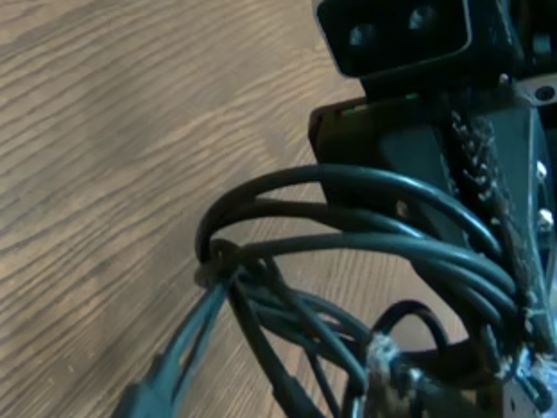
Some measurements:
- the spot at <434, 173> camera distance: 19.9 centimetres
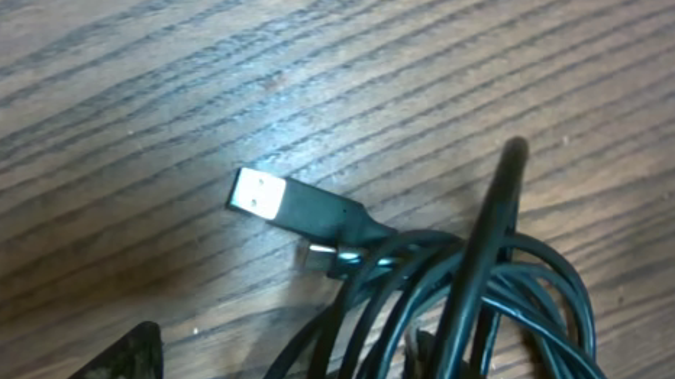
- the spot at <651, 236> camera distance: 17.8 centimetres
